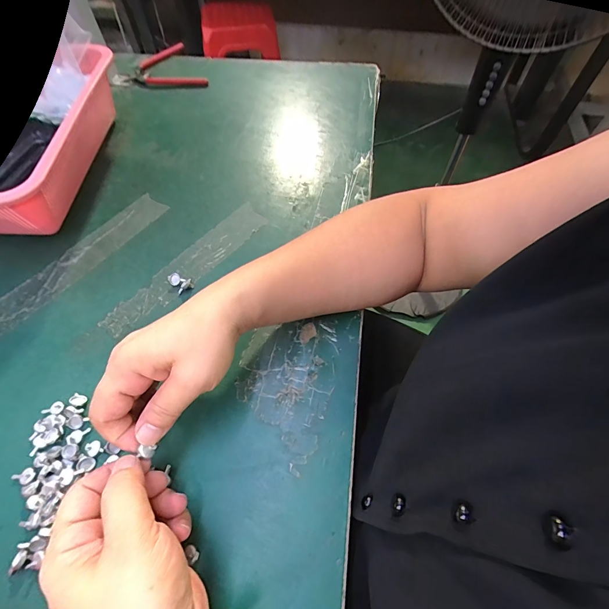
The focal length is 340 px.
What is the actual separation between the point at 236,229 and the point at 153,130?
231 millimetres

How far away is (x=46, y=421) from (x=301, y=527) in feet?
0.708

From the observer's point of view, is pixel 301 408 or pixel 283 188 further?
pixel 283 188

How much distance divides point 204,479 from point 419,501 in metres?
0.153

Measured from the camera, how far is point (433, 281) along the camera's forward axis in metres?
0.310

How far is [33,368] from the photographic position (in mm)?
299

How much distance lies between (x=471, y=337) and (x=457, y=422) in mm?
58

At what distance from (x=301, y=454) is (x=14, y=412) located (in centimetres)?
24.1

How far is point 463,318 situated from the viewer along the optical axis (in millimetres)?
242

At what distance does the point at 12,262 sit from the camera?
36.0 centimetres

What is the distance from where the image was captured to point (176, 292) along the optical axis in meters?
0.338

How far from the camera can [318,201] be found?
15.72 inches

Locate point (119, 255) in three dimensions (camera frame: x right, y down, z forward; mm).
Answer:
(-200, -52, 364)

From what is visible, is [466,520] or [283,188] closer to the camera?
[466,520]

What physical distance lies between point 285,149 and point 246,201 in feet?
0.350

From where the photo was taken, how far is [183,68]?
1.802ft

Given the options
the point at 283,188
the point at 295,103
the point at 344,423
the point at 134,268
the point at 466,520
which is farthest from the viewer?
the point at 295,103

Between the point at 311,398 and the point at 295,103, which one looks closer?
the point at 311,398

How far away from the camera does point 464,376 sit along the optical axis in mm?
211

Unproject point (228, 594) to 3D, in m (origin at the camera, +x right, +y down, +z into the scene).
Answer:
(-0.049, 0.187, 0.217)

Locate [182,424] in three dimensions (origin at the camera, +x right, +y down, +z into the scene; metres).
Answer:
(-0.099, 0.097, 0.271)

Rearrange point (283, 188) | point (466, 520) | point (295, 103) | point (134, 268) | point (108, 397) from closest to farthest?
point (466, 520)
point (108, 397)
point (134, 268)
point (283, 188)
point (295, 103)

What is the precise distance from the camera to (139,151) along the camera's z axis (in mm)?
453
